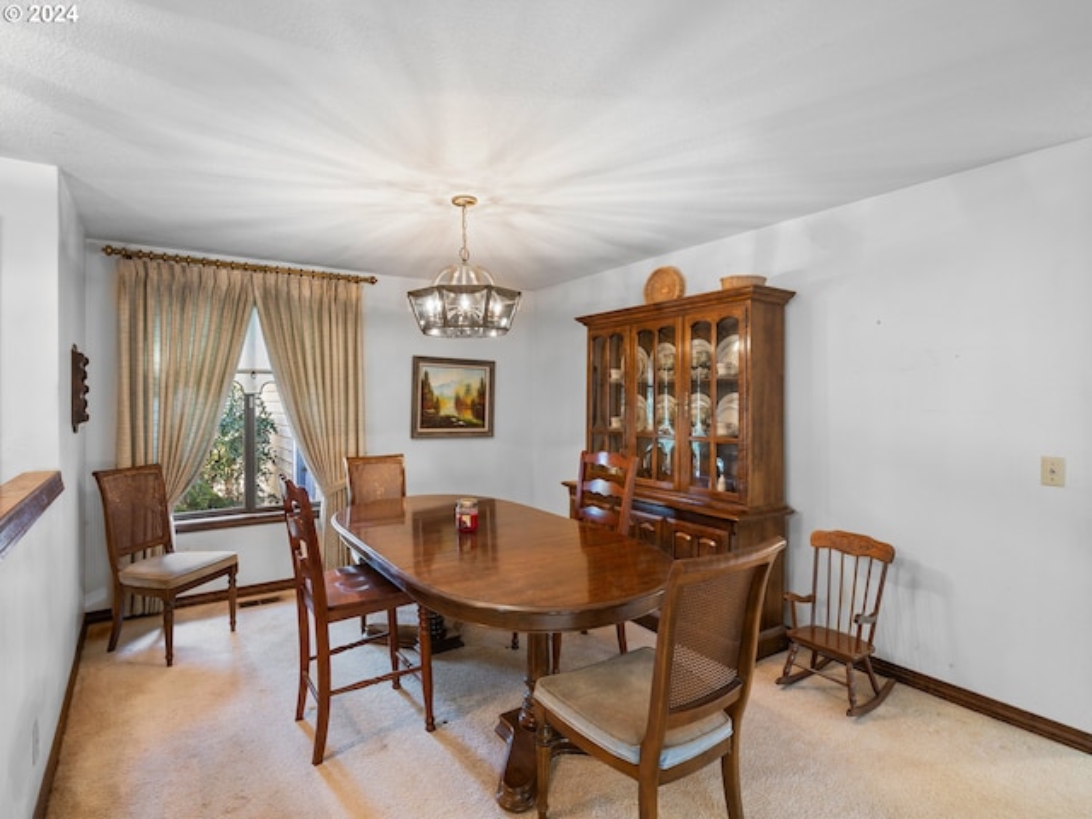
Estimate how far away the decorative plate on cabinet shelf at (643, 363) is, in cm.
397.3
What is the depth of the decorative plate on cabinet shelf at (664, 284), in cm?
402.3
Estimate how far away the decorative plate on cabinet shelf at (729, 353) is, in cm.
340.8
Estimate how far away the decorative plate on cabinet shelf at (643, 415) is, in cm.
398.4
